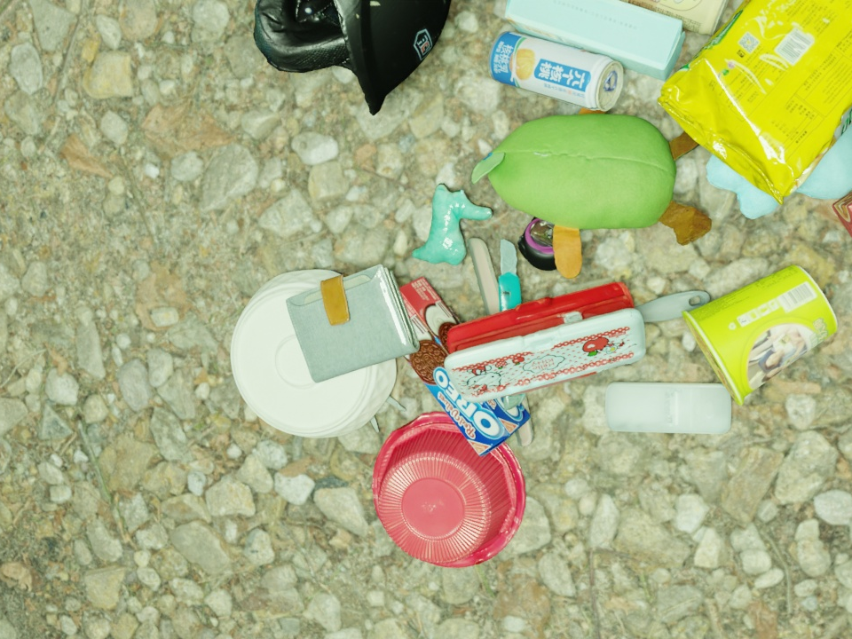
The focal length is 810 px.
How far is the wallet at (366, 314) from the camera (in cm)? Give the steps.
Endpoints: (296, 338), (404, 304)
Real size ≈ 12.3 cm
Apparent size = √((404 - 296)² + (338 - 304)²) = 113 px
Distance from the camera = focal length · real size / apparent size = 810 · 12.3 / 113 = 88.2 cm
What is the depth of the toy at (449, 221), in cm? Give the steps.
Endpoints: (462, 190), (436, 263)
Real size ≈ 8.7 cm
Apparent size = √((462 - 436)² + (263 - 190)²) = 77 px
Distance from the camera = focal length · real size / apparent size = 810 · 8.7 / 77 = 91.5 cm
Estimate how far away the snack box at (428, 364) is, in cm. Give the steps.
Endpoints: (401, 286), (525, 445)
Real size ≈ 22.7 cm
Apparent size = √((525 - 401)² + (445 - 286)²) = 202 px
Distance from the camera = focal length · real size / apparent size = 810 · 22.7 / 202 = 91.0 cm
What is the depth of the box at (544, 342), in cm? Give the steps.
Endpoints: (446, 369), (643, 315)
Real size ≈ 20.7 cm
Apparent size = √((643 - 446)² + (369 - 315)²) = 204 px
Distance from the camera = focal length · real size / apparent size = 810 · 20.7 / 204 = 82.2 cm
